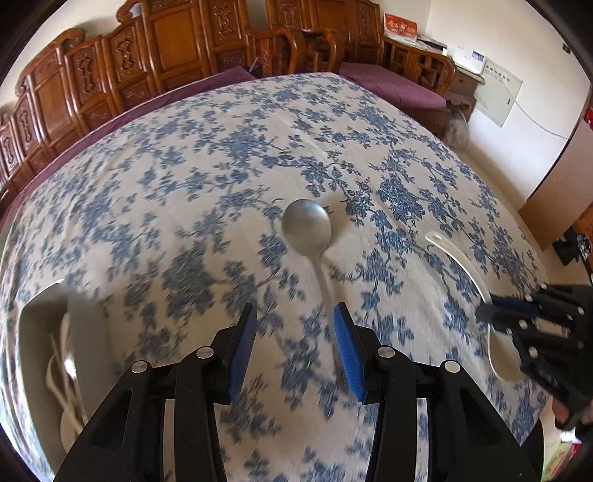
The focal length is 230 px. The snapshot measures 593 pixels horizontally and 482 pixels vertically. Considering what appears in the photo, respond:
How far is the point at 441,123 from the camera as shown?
0.826 meters

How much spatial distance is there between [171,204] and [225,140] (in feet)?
0.417

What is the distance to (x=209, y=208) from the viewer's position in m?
0.219

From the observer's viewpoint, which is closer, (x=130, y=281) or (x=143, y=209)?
(x=130, y=281)

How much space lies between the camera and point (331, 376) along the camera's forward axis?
0.145 m

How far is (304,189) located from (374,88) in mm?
714

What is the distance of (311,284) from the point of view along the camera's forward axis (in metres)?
0.181

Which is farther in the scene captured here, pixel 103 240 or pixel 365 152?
pixel 365 152

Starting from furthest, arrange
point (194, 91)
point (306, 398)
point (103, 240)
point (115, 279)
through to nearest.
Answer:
point (194, 91) → point (103, 240) → point (115, 279) → point (306, 398)

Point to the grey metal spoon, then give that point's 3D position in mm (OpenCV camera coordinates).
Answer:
(307,230), at (10, -19, 192)

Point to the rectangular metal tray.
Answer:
[89,333]

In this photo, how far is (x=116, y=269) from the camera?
18.1cm

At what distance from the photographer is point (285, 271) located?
186 millimetres

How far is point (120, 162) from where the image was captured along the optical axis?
275mm

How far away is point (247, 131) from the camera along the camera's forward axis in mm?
294

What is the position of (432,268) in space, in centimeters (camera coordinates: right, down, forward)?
(13.0, 1.6, 18.8)

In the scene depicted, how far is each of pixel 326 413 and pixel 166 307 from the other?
15.1 centimetres

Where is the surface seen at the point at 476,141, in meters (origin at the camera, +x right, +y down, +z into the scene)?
(1.310, -0.807, 1.111)

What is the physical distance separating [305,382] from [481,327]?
0.174 metres
